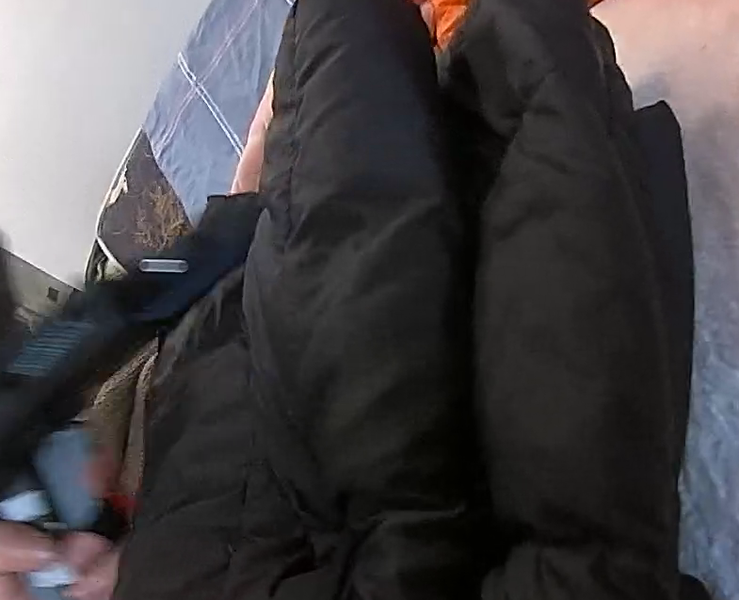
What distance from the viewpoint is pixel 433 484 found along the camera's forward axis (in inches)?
3.50

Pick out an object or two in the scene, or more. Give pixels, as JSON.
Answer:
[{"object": "puffy black jacket", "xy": [409, 295]}]

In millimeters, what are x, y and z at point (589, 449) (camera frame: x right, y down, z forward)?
(29, 20, 71)

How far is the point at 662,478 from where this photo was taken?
69 millimetres

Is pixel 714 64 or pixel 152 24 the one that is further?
pixel 152 24

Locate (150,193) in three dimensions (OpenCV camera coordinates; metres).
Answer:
(-0.597, -0.294, 1.478)

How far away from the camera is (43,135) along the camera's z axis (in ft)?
5.35

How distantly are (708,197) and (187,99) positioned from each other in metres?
1.35

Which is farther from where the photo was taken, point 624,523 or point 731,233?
point 731,233

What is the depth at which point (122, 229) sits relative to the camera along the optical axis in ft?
5.20

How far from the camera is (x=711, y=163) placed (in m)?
0.12

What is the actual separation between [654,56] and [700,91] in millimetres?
36

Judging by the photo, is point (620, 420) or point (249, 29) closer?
point (620, 420)

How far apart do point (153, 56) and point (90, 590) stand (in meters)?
1.50

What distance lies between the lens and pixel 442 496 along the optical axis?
88mm

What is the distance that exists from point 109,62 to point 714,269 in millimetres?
1692

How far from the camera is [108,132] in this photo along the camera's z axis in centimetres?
158.6

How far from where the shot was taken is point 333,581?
0.297 feet
